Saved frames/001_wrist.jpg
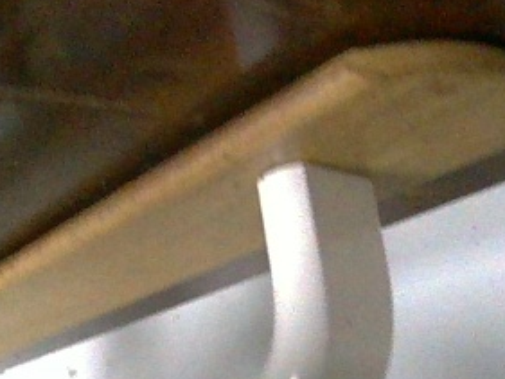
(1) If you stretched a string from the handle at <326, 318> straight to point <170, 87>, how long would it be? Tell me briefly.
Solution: ~2.7cm
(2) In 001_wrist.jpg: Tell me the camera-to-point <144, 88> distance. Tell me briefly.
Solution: About 6.7cm.
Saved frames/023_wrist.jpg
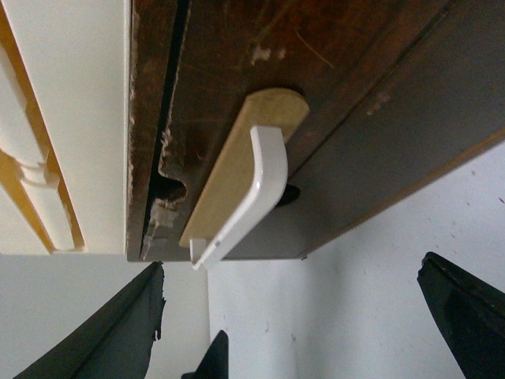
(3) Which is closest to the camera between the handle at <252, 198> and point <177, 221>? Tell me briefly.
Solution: The handle at <252, 198> is closer.
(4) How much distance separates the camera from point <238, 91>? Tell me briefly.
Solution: About 12.2cm.
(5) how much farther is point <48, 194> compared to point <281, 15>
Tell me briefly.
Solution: The gap is 8.8cm.
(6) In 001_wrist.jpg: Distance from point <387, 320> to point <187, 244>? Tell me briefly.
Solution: approx 3.1cm
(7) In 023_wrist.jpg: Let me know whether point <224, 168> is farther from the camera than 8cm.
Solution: Yes
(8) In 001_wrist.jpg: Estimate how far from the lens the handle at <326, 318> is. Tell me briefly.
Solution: About 7.1cm from the camera.
